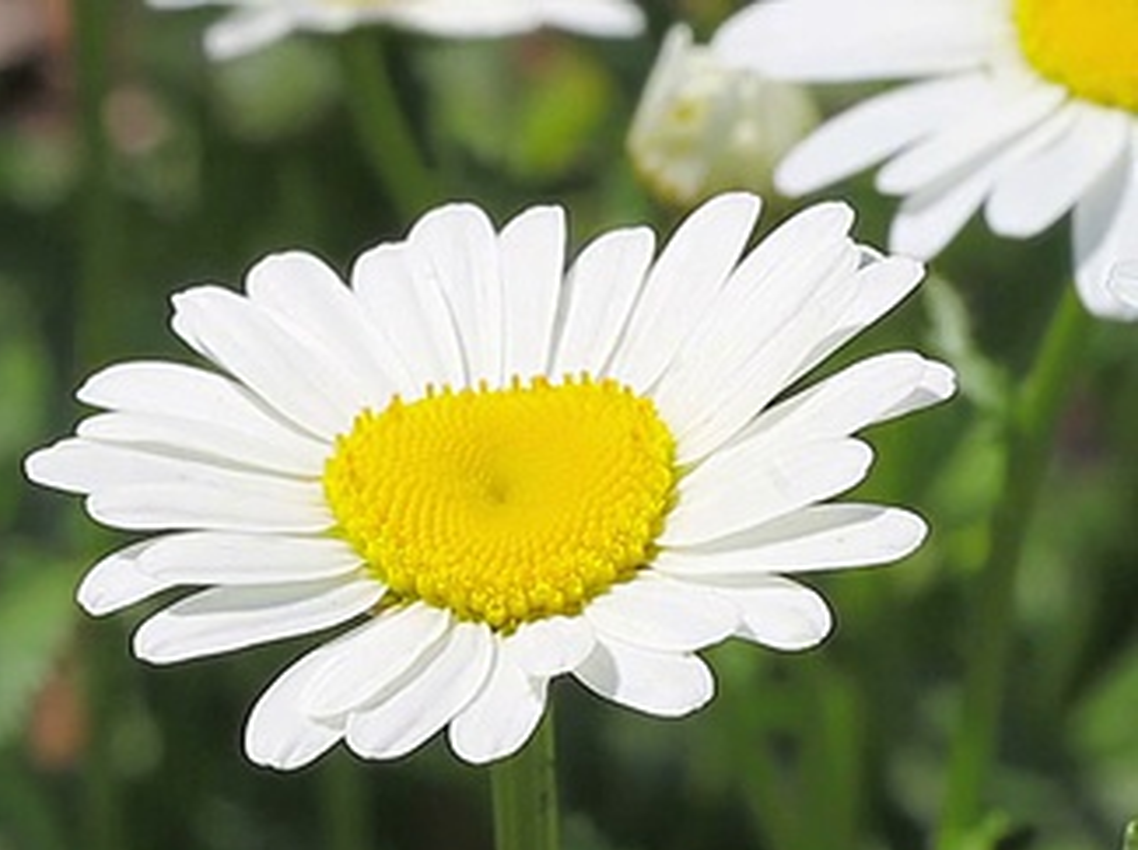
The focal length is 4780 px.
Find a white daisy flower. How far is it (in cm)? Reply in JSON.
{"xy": [502, 466], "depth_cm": 21.3}
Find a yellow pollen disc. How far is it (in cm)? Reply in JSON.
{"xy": [505, 494], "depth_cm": 21.1}
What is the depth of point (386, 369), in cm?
22.5
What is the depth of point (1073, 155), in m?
0.249
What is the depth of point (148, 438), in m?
0.220
